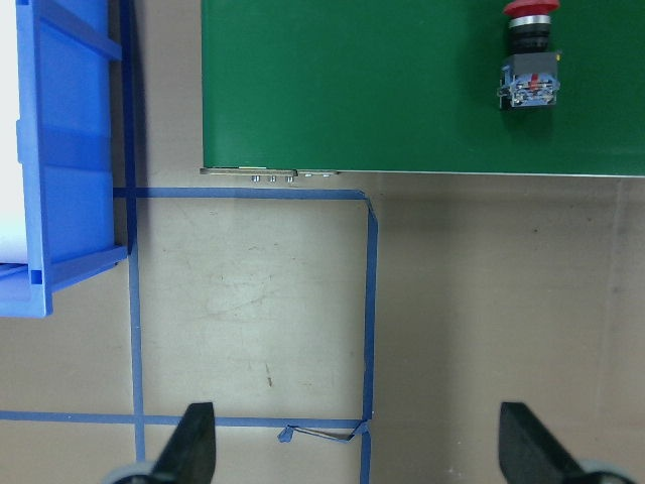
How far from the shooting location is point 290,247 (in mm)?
466

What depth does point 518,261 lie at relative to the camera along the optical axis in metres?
0.46

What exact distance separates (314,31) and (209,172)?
14.2cm

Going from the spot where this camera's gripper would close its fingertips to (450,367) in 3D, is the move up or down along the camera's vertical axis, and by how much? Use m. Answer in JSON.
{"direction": "down", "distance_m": 0.069}

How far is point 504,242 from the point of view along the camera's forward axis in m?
0.46

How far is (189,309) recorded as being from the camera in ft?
1.56

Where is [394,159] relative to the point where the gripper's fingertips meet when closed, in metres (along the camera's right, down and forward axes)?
(0.045, -0.127, 0.224)

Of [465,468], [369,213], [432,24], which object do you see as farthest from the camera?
[465,468]

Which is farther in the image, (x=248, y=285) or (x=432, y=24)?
(x=248, y=285)

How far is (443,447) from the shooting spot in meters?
0.49

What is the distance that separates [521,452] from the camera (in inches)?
5.05

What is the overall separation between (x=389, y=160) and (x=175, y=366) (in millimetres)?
301

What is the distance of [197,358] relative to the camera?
1.581 ft

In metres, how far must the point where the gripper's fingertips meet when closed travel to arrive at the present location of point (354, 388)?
0.34

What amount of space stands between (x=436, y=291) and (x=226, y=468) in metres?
0.29

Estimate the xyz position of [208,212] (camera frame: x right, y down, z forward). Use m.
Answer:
(-0.116, -0.031, 0.463)

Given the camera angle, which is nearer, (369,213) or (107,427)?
(369,213)

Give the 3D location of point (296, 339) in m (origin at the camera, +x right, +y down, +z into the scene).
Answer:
(-0.029, 0.097, 0.477)

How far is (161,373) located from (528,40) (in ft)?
1.49

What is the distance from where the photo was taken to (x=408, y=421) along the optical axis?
487 millimetres

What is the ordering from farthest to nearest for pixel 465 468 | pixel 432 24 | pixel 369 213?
pixel 465 468, pixel 369 213, pixel 432 24

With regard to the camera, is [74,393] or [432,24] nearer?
[432,24]

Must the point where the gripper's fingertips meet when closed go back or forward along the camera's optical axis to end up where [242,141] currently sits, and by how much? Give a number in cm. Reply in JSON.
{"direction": "forward", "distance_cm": 22.4}

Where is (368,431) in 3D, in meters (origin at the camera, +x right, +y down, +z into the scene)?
(0.045, 0.195, 0.488)

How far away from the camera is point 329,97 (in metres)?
0.38

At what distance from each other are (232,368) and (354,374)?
0.13 metres

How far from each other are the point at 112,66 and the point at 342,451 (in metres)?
0.45
